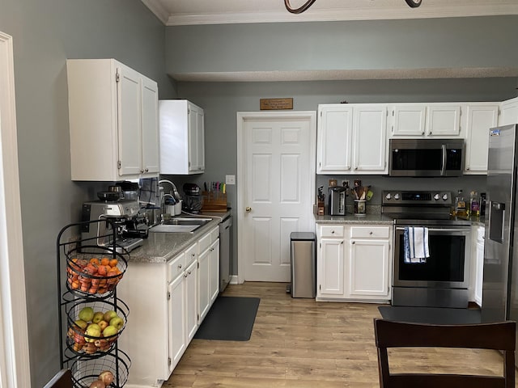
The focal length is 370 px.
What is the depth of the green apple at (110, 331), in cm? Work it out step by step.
Opposite edges: (102, 334), (118, 329)
Actual size ≈ 9.0 cm
Size in the image = √((118 - 102)² + (334 - 329)²) = 17 px
Distance from the camera = focal length · actual size / size in the image = 370 · 9.0 / 17 = 195.9 cm
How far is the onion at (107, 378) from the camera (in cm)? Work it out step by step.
Opposite edges: (102, 371), (112, 383)
Actual size ≈ 8.5 cm
Size in the image = √((112 - 102)² + (383 - 371)²) = 16 px
Distance from the camera = focal length · actual size / size in the image = 370 · 8.5 / 16 = 196.6 cm
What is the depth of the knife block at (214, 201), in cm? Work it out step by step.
Opposite edges: (202, 202), (227, 202)
Actual size ≈ 31.3 cm
Size in the image = 227 - 202 = 25 px
Distance from the camera = focal length · actual size / size in the image = 370 · 31.3 / 25 = 463.2 cm
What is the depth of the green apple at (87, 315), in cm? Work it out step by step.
Opposite edges: (78, 314), (94, 314)
Actual size ≈ 8.5 cm
Size in the image = 94 - 78 = 16 px
Distance from the camera = focal length · actual size / size in the image = 370 · 8.5 / 16 = 196.6 cm
